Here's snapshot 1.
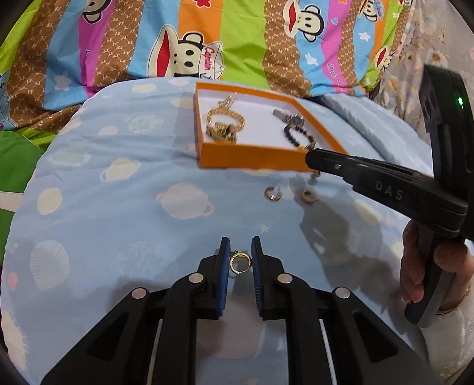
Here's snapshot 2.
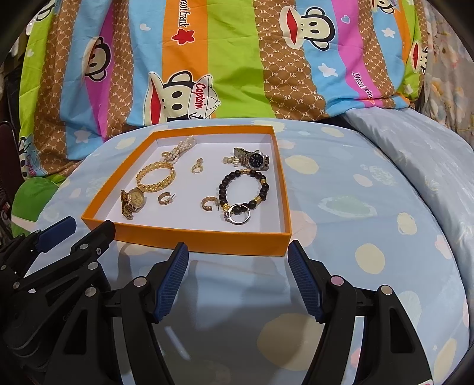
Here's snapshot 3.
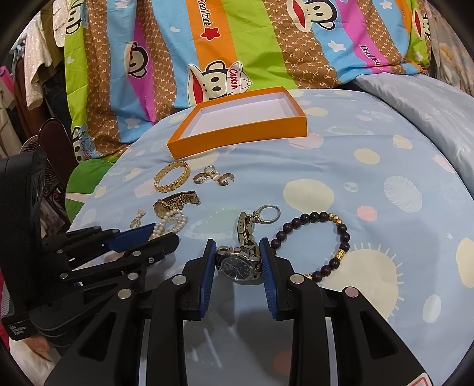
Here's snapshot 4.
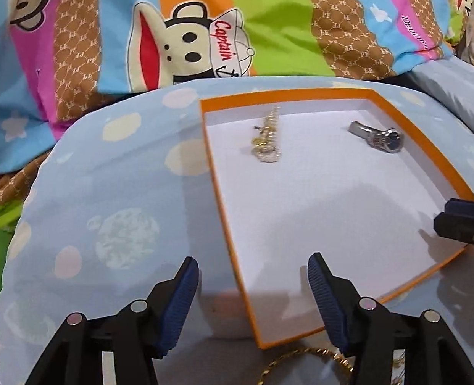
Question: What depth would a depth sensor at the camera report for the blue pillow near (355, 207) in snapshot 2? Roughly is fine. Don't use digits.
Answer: one hundred seventy-eight millimetres

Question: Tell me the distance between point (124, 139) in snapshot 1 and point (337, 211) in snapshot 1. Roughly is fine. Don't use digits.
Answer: two hundred seventy millimetres

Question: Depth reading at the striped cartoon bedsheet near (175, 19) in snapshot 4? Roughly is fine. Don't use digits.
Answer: two hundred ninety-one millimetres

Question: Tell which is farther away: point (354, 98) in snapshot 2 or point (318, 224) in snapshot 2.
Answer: point (354, 98) in snapshot 2

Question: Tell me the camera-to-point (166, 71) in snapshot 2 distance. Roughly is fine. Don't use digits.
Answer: three hundred eighty-two millimetres

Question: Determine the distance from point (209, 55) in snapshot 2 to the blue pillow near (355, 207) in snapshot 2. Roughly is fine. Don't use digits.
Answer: five hundred nine millimetres

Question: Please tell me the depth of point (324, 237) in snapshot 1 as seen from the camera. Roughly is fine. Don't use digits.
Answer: one hundred sixty-eight millimetres

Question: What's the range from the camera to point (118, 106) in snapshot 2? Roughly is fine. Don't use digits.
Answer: four hundred thirty-three millimetres

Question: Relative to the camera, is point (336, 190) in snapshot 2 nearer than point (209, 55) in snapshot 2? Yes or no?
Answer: yes

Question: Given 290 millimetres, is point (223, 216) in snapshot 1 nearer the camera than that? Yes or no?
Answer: yes

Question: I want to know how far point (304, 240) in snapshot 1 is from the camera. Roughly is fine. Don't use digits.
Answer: one hundred sixty-two millimetres

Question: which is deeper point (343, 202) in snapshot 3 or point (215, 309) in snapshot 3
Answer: point (343, 202) in snapshot 3

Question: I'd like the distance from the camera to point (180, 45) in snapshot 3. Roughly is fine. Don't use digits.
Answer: four hundred forty-eight millimetres

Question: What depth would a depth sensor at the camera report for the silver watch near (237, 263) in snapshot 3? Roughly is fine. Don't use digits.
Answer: one hundred twelve millimetres

